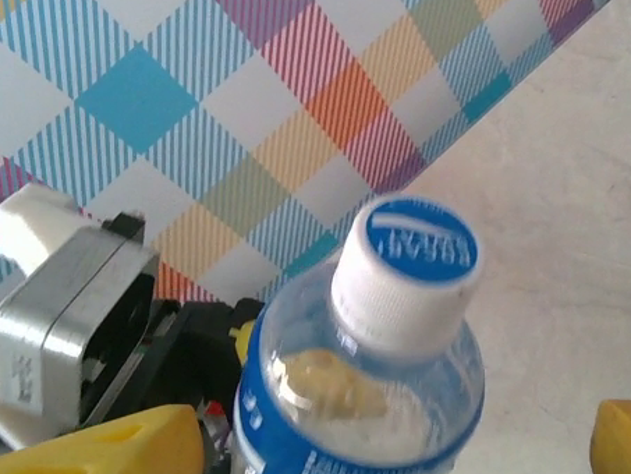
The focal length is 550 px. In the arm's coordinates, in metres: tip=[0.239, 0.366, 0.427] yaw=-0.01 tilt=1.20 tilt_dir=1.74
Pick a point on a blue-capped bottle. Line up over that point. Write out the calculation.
Blue-capped bottle: at (362, 388)
Where the gripper would land: below the image
Gap right in the image ≈ -0.017 m
Gap up in the image ≈ 0.020 m
Image right, in the arm's axes = (cos(yaw), sin(yaw)) = (cos(-0.01), sin(-0.01)) = (1.000, -0.010)
Image up, in the arm's axes = (-sin(yaw), cos(yaw)) = (0.010, 1.000)
Move = gap right * image right + gap up * image up = -0.017 * (1.000, -0.010) + 0.020 * (0.010, 1.000) = (-0.017, 0.020) m
Goal = tip + move = (0.239, 0.366) + (-0.017, 0.020) = (0.222, 0.386) m
Length of the move = sqrt((-0.017)^2 + 0.020^2) = 0.026 m
Lined up to begin with (within 0.02 m)? 0.026 >= 0.02, so no
